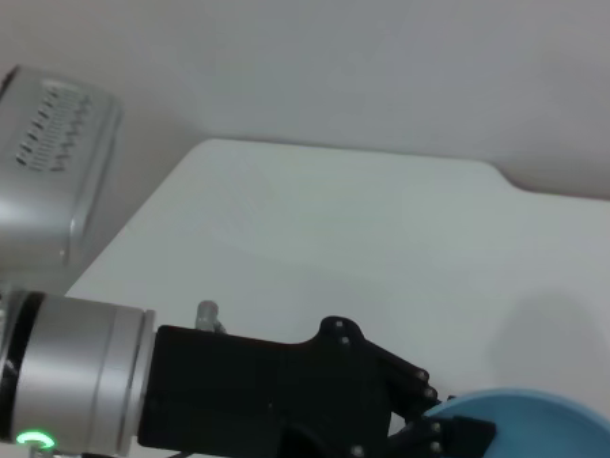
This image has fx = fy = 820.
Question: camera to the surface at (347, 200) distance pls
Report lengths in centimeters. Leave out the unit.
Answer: 65.7

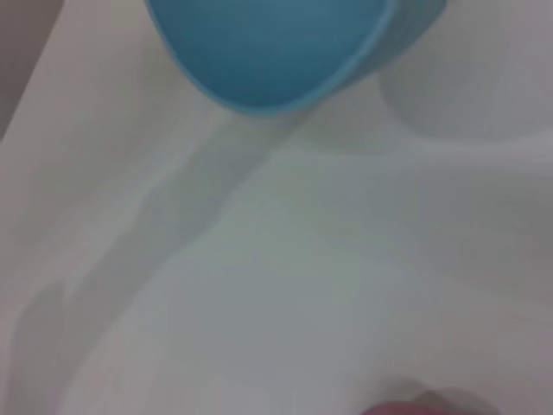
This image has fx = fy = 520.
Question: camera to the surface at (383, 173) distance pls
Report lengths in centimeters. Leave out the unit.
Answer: 27.4

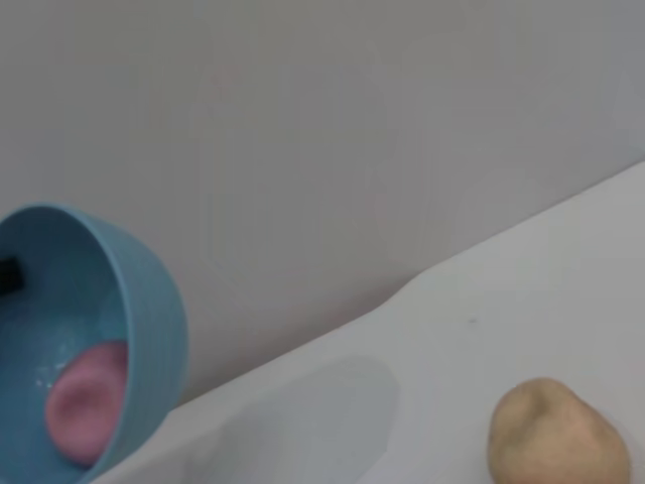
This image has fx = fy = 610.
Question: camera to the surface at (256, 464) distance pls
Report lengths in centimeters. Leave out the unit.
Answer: 43.7

